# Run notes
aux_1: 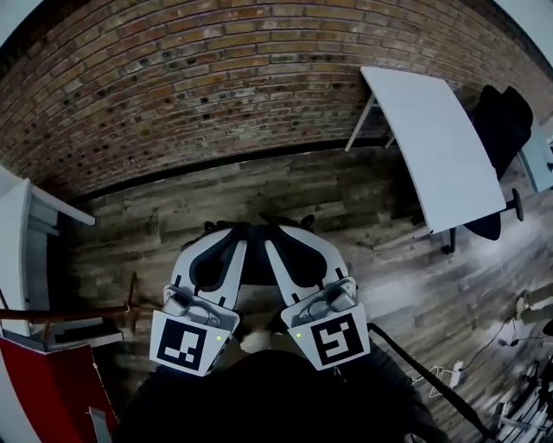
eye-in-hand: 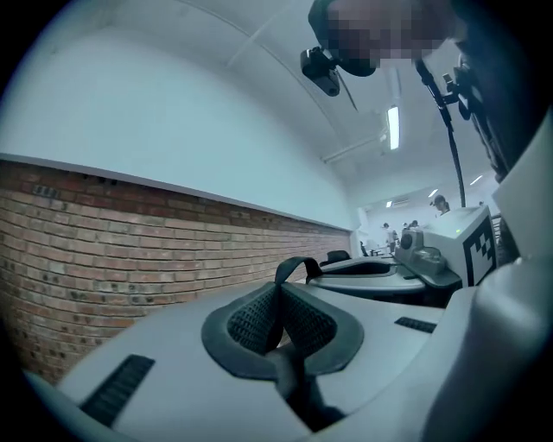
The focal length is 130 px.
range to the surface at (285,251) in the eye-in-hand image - 128.3 cm.
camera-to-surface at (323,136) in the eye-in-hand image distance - 212.7 cm.
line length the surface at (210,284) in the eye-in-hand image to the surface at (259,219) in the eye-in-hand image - 62.3 cm.
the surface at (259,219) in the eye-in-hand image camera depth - 109.8 cm.
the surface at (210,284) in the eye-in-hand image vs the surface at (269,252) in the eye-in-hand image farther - The surface at (269,252) in the eye-in-hand image.
